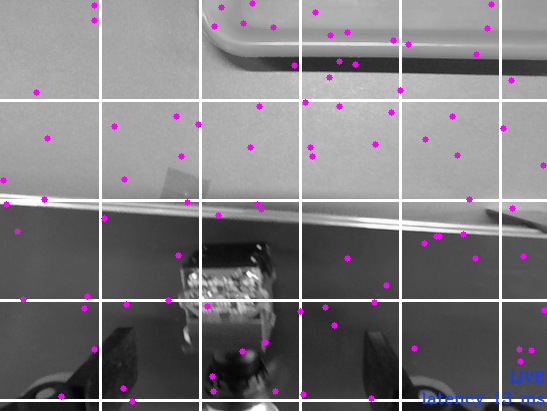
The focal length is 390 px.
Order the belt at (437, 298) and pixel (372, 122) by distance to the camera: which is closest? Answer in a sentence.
Comparing how far the belt at (437, 298) and pixel (372, 122) are from the camera, the nearer is the belt at (437, 298).

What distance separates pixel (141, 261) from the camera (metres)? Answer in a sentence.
The distance from the camera to pixel (141, 261) comes out to 0.186 m.

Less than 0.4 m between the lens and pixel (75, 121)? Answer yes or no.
Yes.

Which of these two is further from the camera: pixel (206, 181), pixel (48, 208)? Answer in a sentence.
Of pixel (206, 181) and pixel (48, 208), the one farther from the camera is pixel (206, 181).

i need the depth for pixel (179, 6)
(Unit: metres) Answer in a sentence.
The estimated depth of pixel (179, 6) from the camera is 0.236 m.

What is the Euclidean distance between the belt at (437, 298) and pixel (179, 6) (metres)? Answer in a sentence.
The 3D distance between the belt at (437, 298) and pixel (179, 6) comes to 0.220 m.

